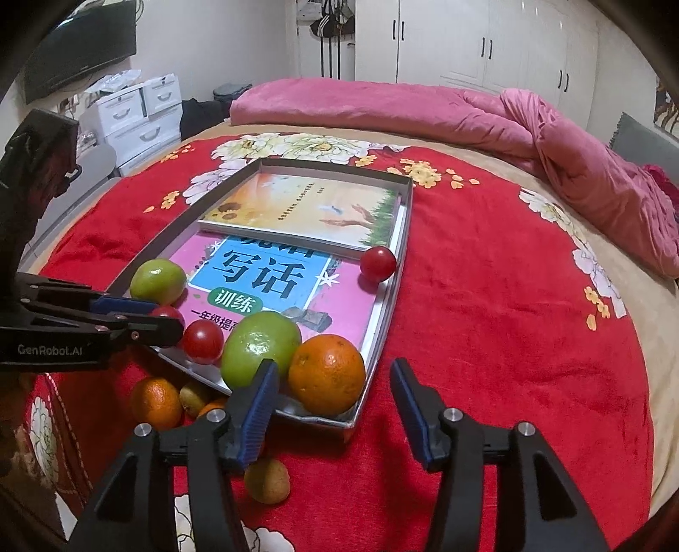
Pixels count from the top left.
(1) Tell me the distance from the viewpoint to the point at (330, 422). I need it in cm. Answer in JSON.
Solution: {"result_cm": 11.2}
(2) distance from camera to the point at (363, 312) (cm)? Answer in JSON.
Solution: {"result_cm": 19.7}
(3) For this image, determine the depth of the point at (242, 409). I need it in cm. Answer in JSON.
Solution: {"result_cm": 8.0}
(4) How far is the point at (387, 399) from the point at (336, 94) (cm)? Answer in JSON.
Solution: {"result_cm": 78.5}
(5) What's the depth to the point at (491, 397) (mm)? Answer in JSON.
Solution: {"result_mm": 146}
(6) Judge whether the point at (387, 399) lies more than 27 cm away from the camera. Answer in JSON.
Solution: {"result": false}
